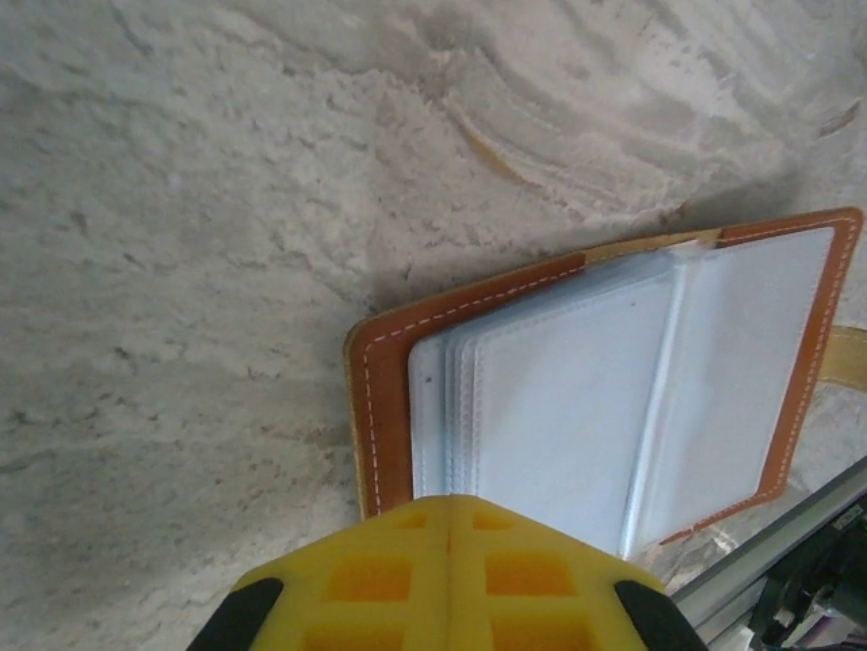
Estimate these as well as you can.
Query: What's the fingertip-to-target distance if the target is the card holder seen at x=569, y=408? Round it.
Result: about 4 centimetres
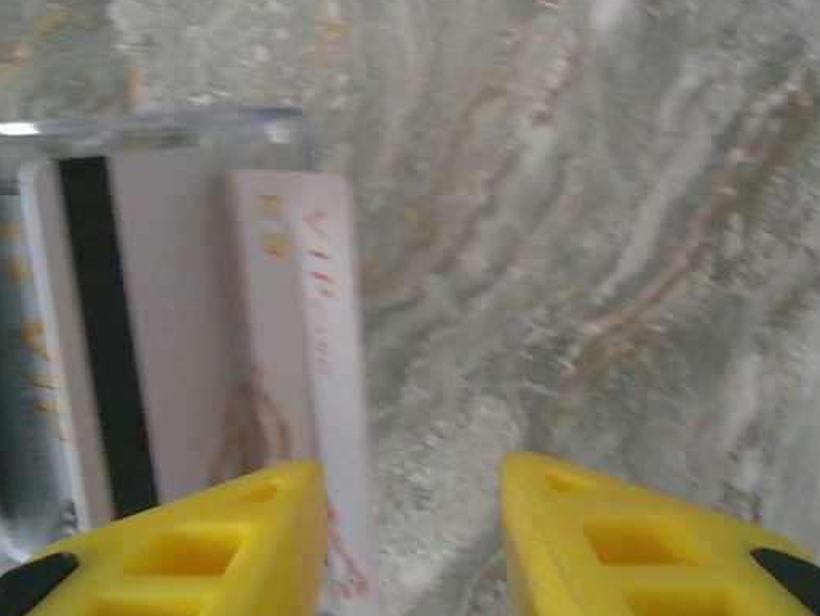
Query: What's the fingertip-to-target distance if the target is the credit cards seen at x=167, y=327? Round it.
Result: about 6 centimetres
